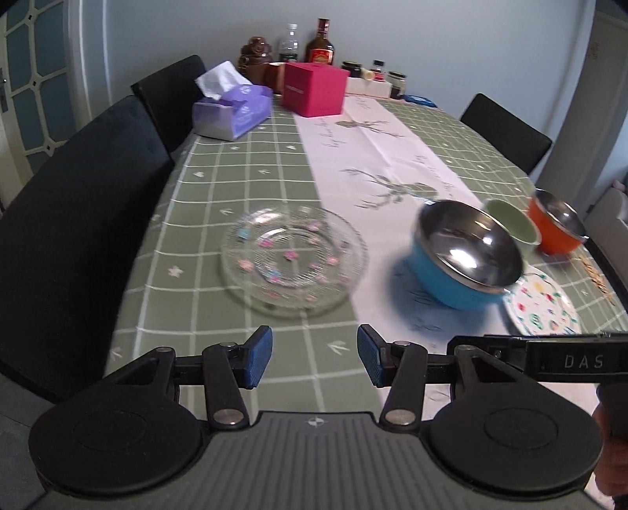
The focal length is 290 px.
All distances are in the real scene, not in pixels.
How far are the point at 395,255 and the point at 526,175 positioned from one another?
1.939 feet

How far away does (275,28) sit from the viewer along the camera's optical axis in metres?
0.72

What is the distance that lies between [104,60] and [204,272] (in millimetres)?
1038

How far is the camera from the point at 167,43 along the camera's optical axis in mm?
680

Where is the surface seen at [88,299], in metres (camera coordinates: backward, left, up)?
(-0.207, 0.206, -0.035)

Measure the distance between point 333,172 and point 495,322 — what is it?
1.044 feet

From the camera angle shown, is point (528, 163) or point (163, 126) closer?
point (163, 126)

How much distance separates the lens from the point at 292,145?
49.9 cm

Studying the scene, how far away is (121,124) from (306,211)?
0.30 metres

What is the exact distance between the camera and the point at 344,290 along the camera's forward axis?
0.28 meters

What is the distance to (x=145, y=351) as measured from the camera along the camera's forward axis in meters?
0.21

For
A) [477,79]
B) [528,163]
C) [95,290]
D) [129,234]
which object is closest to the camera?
[95,290]

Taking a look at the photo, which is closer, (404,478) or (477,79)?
(404,478)

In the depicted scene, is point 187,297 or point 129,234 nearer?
point 187,297

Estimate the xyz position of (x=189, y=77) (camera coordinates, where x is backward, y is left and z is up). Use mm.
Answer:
(-581, 316, 466)

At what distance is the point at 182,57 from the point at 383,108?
691 mm

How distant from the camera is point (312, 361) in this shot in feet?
0.75

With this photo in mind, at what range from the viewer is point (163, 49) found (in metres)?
0.69

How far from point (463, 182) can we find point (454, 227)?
0.27 meters

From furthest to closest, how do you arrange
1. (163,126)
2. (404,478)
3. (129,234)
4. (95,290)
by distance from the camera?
(163,126)
(129,234)
(95,290)
(404,478)

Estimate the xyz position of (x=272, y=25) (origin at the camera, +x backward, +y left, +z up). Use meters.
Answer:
(-0.713, 0.136, 0.767)

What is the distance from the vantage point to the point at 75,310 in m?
0.18

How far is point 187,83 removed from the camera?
22.08 inches
